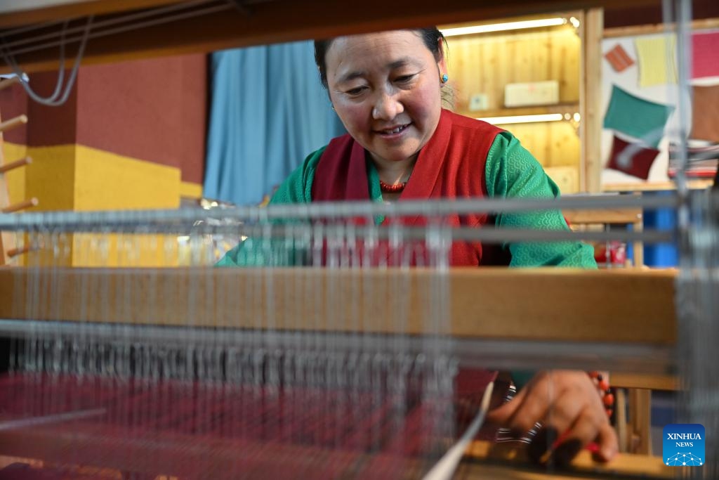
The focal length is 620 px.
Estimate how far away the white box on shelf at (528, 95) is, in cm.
319.7
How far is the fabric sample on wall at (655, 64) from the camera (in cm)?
309.4
